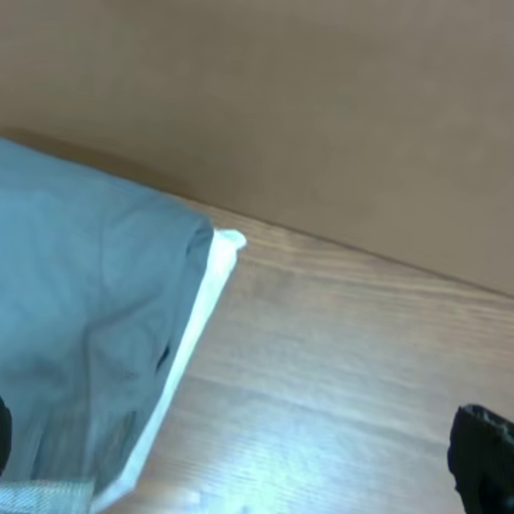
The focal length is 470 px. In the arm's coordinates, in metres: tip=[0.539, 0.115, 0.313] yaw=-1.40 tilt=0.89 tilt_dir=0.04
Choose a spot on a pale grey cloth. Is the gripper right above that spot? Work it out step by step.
Pale grey cloth: pixel (0, 283)
Where the gripper would land: (168, 455)
Error right in the picture ~ -0.125 m
Error up in the picture ~ 0.105 m
Picture right, in the arm's axes = (cos(yaw), sin(yaw)) = (cos(-1.40), sin(-1.40)) = (0.170, -0.985)
Picture up, in the arm's axes = (-sin(yaw), cos(yaw)) = (0.985, 0.170)
Move = error right * picture right + error up * picture up = -0.125 * (0.170, -0.985) + 0.105 * (0.985, 0.170) = (0.082, 0.141) m
Target = tip + move = (0.539, 0.115) + (0.082, 0.141) = (0.621, 0.256) m
Length of the move = sqrt(0.082**2 + 0.141**2) = 0.163 m
Lined up (within 0.02 m)? 0.163 >= 0.02, so no
